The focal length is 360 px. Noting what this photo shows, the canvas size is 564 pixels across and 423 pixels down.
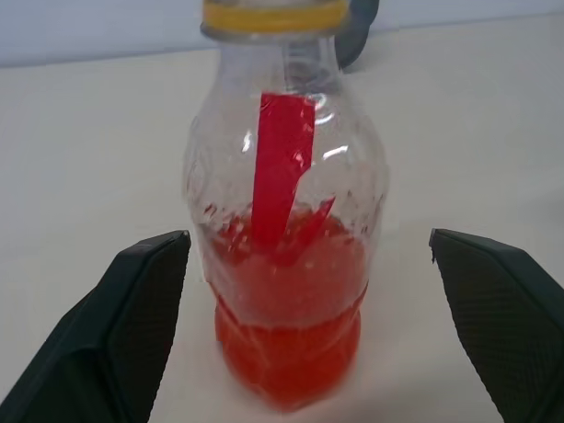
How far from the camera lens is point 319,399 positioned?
0.149m

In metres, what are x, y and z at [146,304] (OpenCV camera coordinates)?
(-0.026, 0.018, 0.070)

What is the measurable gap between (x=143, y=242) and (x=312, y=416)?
0.345 feet

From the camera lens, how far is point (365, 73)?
370 mm

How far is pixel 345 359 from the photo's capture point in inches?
5.87

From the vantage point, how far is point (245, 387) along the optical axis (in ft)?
0.500

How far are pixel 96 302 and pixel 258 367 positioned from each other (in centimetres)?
8.1

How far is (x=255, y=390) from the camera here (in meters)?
0.149

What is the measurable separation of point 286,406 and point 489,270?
0.340ft

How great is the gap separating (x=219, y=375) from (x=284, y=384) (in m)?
0.035

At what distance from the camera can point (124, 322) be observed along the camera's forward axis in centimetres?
6.3

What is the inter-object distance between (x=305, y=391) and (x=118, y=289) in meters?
0.098

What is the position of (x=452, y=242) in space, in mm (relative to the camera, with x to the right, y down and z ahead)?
(43, 8, 92)

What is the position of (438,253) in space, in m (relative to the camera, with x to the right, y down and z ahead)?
(0.043, 0.012, 0.100)

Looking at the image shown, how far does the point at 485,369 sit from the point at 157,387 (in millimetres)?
69

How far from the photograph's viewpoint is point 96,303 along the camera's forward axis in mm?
64

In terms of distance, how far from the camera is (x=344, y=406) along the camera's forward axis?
0.480 feet

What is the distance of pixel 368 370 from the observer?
155mm
